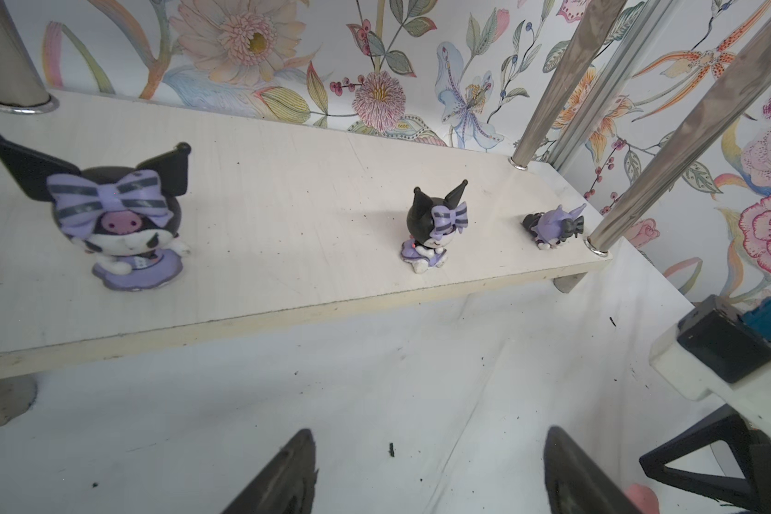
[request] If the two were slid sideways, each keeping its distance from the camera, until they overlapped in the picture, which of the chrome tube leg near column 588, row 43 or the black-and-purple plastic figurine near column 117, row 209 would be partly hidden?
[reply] The chrome tube leg.
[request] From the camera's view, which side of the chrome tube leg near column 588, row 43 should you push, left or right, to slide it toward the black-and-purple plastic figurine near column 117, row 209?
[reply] Right.
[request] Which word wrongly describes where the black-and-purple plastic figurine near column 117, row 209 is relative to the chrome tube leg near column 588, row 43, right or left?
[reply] Right.
